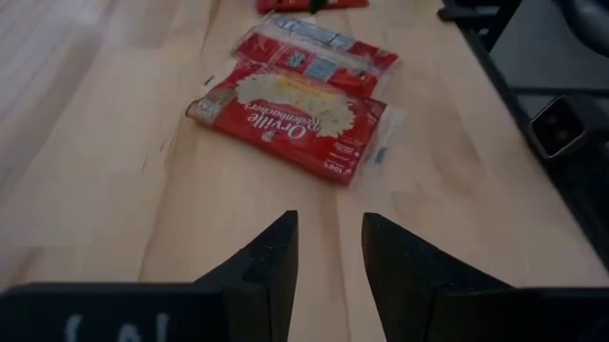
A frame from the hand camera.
In cm, what is the displacement from the camera's optical center to the barcode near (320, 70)? Use the axes x right, y down, z forward. -> (1.4, -10.6, 31.6)
